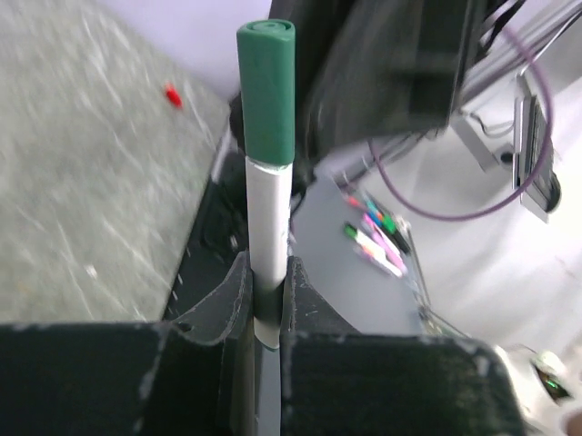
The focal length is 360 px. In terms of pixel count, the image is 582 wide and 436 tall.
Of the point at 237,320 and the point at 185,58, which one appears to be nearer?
the point at 237,320

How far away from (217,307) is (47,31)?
512 mm

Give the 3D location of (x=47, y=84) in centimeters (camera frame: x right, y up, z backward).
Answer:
(-26.8, 15.0, -38.9)

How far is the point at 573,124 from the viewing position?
0.82 m

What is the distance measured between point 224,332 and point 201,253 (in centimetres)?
35.1

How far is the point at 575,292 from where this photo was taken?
1256 mm

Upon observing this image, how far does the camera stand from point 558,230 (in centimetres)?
105.6

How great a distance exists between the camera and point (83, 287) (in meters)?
0.30

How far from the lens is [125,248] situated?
0.35m

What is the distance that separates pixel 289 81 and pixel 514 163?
0.55 meters

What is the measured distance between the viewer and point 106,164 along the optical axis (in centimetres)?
38.6

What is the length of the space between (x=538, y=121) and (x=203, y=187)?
1.679ft

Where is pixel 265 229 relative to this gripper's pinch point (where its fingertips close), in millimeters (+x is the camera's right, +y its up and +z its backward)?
(-1, 15, 45)

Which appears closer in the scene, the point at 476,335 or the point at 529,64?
the point at 529,64

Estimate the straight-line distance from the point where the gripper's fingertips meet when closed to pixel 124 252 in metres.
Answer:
0.25

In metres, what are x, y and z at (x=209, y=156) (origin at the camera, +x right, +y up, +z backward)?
(-0.118, 0.094, -0.524)

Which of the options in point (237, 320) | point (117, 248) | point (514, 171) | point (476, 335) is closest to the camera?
point (237, 320)

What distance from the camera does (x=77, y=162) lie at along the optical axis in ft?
1.19

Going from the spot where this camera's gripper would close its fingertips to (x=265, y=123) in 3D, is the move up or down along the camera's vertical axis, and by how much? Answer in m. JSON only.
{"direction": "up", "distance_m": 0.040}

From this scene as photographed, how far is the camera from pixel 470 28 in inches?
5.00

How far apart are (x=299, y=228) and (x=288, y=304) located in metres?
0.49

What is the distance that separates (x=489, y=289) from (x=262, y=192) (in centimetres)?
138.2

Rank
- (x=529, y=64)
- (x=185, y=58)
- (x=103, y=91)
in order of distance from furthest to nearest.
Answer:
(x=185, y=58), (x=529, y=64), (x=103, y=91)

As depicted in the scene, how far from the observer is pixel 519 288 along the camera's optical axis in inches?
49.12

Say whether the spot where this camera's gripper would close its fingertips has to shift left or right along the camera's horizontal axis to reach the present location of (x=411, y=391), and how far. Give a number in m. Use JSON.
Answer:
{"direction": "right", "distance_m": 0.016}

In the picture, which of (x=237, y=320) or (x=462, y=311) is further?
(x=462, y=311)

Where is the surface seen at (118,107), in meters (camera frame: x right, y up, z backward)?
(-0.216, 0.143, -0.447)
